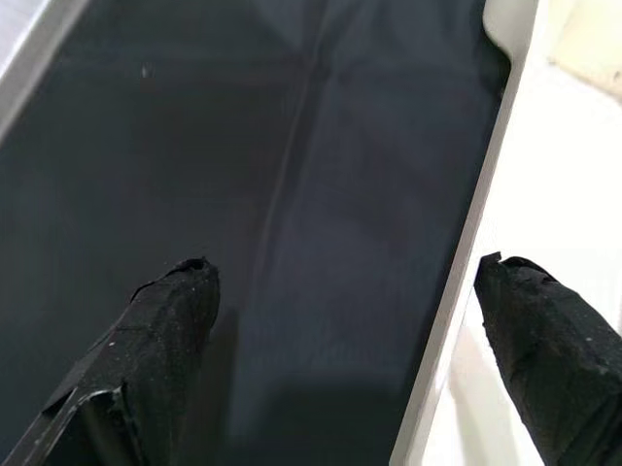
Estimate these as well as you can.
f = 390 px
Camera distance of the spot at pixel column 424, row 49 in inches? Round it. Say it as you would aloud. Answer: seven inches
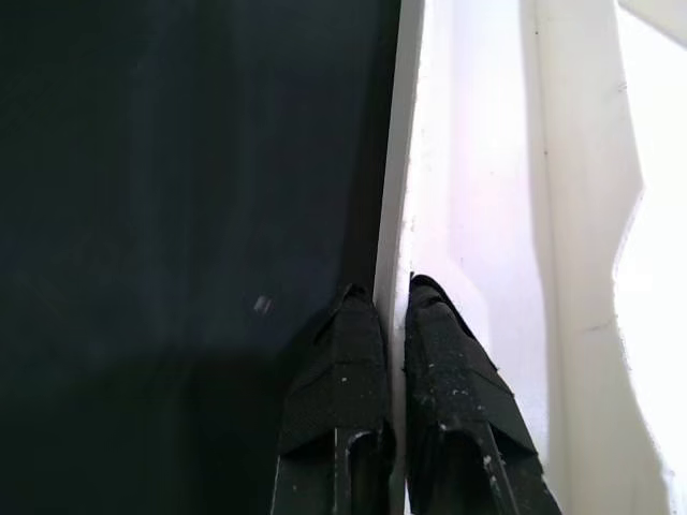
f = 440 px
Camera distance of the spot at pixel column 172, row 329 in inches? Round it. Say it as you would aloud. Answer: four inches
